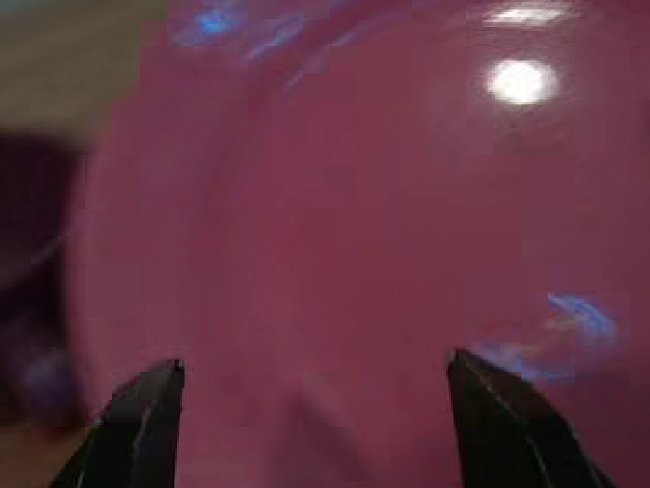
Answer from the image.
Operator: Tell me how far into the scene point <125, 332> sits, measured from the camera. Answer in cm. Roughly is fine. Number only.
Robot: 15
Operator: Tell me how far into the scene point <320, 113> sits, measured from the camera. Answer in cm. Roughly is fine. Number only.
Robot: 18
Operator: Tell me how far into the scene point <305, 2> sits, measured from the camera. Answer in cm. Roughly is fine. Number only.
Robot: 18
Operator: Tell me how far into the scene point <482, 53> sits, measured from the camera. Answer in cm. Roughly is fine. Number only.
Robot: 18
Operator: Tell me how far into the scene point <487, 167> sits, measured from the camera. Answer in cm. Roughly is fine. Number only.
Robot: 17
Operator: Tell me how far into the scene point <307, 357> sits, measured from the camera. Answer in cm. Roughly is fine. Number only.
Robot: 16
